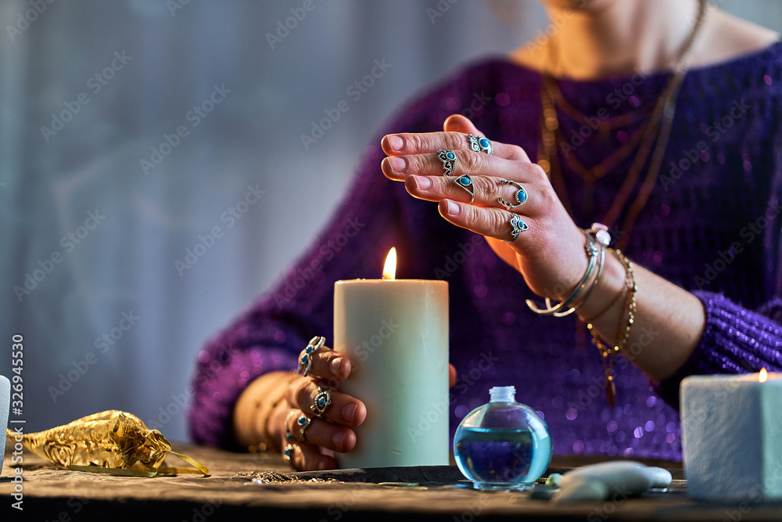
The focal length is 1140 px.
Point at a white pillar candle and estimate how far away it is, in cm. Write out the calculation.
Position in the image: (396, 369)
Edge pixels: (388, 280), (405, 465)
Apparent span = sqrt((405 - 388)^2 + (465 - 280)^2) = 186 px
True span: about 13.3 cm
Distance = focal length * true span / apparent span = 1140 * 13.3 / 186 = 81.5 cm
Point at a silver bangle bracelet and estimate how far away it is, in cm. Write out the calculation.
Position in the image: (587, 279)
Edge pixels: (554, 316), (607, 229)
Apparent span = sqrt((607 - 554)^2 + (316 - 229)^2) = 102 px
True span: about 8.3 cm
Distance = focal length * true span / apparent span = 1140 * 8.3 / 102 = 92.8 cm
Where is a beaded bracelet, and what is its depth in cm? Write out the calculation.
Position in the image: (624, 336)
Edge pixels: (608, 405), (629, 261)
Apparent span = sqrt((629 - 608)^2 + (405 - 261)^2) = 146 px
True span: about 12.2 cm
Distance = focal length * true span / apparent span = 1140 * 12.2 / 146 = 95.3 cm
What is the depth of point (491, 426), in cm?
70.9
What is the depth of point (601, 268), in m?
0.934
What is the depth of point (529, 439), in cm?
70.5
